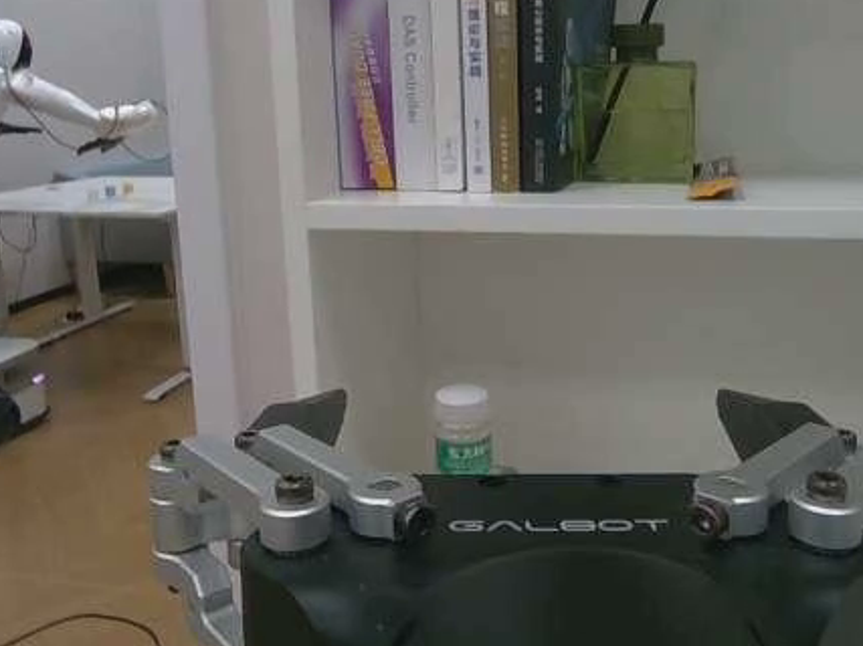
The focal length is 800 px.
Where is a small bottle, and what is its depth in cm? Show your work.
Pixel: (463, 439)
Edge pixels: (435, 429), (490, 429)
Apparent span = 490 - 435 = 55 px
Physical span: about 3.9 cm
Depth = focal length * physical span / apparent span = 800 * 3.9 / 55 = 56.7 cm
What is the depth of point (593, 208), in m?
0.492
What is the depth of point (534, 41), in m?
0.533
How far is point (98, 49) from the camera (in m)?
4.639
